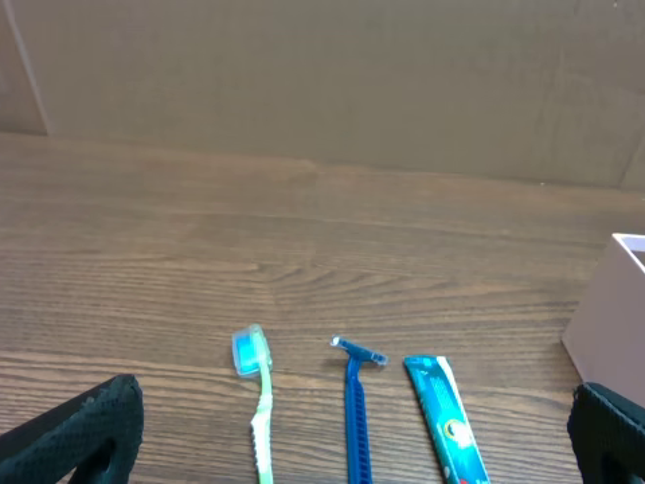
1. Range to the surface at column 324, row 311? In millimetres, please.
Around 357 millimetres.
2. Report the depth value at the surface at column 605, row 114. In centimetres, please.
Around 53.8 centimetres.
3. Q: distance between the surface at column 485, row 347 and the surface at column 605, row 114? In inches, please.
Around 16.0 inches.
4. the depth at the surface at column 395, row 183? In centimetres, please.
Around 56.6 centimetres.
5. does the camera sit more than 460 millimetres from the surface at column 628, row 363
No.
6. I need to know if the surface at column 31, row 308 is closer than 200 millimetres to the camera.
No.
